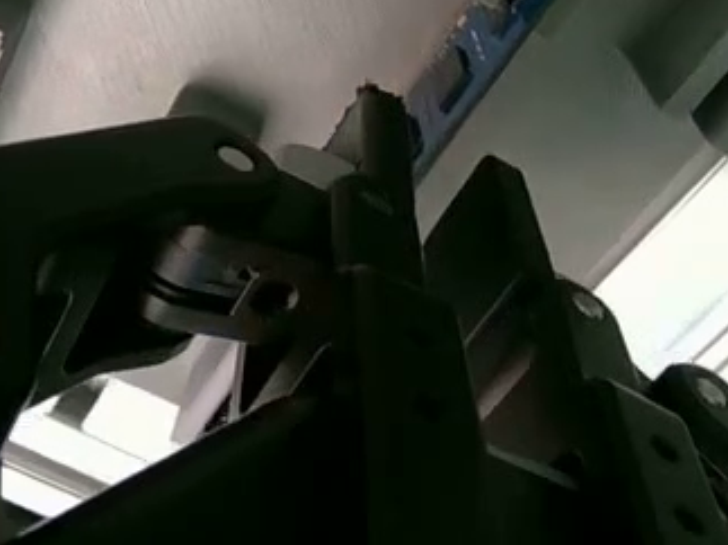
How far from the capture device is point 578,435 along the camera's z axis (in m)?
0.099

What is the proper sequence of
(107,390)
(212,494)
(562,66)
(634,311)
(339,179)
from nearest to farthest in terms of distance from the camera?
(212,494) → (339,179) → (562,66) → (634,311) → (107,390)

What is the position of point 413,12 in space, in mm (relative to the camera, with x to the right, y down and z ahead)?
(9, -46, 157)

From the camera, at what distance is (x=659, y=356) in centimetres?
20.4

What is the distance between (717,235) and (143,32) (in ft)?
0.401

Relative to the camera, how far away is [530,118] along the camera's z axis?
0.168 meters

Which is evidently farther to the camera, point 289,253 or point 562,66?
point 562,66

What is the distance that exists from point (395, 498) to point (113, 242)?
0.142 feet

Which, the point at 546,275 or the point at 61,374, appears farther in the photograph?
the point at 546,275

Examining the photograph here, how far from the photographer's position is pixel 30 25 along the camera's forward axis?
0.162 meters

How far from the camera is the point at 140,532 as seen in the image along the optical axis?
69mm

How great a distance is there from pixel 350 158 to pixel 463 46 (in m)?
0.029

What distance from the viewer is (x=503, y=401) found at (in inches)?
4.69

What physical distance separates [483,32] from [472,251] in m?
0.035

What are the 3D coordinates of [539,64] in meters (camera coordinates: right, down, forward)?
(0.032, -0.038, 0.162)

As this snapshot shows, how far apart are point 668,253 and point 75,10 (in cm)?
12.8

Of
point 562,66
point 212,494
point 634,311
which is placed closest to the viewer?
point 212,494

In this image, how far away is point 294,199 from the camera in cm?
11.8

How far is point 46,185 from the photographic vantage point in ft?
0.310

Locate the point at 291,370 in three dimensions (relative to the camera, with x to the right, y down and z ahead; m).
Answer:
(-0.009, 0.012, 0.111)

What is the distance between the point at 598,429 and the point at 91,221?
0.058 metres

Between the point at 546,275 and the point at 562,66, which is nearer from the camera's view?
the point at 546,275

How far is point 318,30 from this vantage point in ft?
0.526
